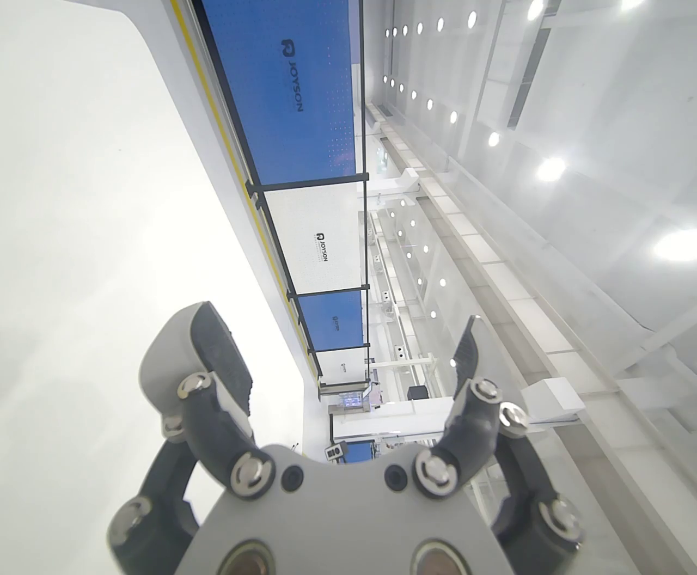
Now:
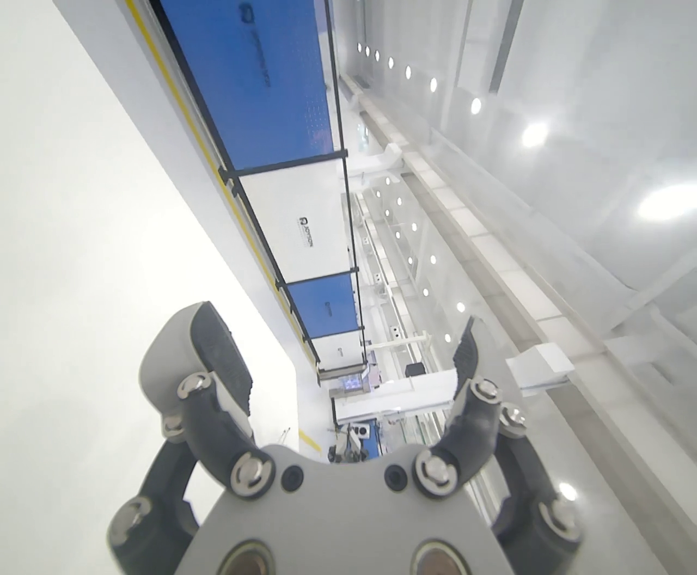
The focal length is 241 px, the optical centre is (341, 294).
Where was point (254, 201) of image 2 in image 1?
[275, 215]
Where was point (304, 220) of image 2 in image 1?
[320, 235]
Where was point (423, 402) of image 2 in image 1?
[424, 427]
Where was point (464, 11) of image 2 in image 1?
[486, 53]
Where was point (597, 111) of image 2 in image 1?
[613, 152]
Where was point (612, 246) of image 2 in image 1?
[627, 285]
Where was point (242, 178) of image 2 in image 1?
[266, 193]
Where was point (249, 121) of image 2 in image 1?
[279, 142]
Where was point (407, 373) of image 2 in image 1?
[409, 396]
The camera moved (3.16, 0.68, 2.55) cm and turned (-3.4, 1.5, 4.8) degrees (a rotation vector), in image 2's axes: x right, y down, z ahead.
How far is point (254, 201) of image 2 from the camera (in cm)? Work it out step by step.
Same point in image 1: (275, 215)
Lens distortion: small
Corrected for the turn = (275, 215) rotated by (3.4, -1.5, -4.8) degrees = (260, 204)
Shift in x = 260 - 254 = 6 px, too small to triangulate
Estimated depth: about 178.0 cm
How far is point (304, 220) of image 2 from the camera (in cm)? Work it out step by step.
Same point in image 1: (320, 235)
Lens distortion: small
Corrected for the turn = (320, 235) rotated by (3.4, -1.5, -4.8) degrees = (308, 222)
Shift in x = 308 - 304 = 4 px, too small to triangulate
Estimated depth: about 194.7 cm
